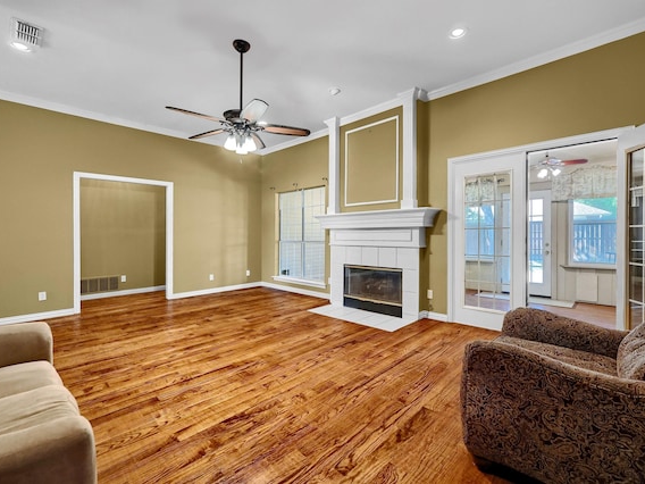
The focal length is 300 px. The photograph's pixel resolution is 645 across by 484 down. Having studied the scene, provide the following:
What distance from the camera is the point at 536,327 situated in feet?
6.15

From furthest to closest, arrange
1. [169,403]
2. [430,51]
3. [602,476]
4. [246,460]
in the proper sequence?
1. [430,51]
2. [169,403]
3. [246,460]
4. [602,476]

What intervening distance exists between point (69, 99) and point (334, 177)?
3.88 meters

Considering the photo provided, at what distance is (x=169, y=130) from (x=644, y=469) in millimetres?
6458

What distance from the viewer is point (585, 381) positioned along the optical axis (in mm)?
1135

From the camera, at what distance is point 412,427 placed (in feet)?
5.95

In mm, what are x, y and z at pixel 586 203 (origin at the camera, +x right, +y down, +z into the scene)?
(4765, -686, 5379)

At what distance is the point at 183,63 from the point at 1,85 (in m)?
2.51

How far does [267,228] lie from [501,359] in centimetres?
584

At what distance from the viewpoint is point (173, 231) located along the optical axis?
5535 millimetres

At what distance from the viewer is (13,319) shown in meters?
4.10

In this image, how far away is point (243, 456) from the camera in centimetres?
161

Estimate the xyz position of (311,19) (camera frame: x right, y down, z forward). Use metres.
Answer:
(-0.09, -1.98, 2.71)

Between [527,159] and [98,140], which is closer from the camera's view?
[527,159]

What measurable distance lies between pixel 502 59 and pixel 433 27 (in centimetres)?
108

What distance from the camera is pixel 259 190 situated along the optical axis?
268 inches

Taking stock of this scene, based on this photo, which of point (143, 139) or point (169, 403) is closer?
point (169, 403)

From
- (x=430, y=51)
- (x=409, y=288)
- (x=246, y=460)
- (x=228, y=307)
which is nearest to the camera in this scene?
(x=246, y=460)

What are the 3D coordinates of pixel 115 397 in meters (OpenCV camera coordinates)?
(-1.50, 1.12, 2.23)

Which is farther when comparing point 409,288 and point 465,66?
point 409,288

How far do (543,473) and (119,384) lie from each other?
2766 mm

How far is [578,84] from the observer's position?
9.92 ft

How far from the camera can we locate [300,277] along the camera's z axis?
20.3 ft
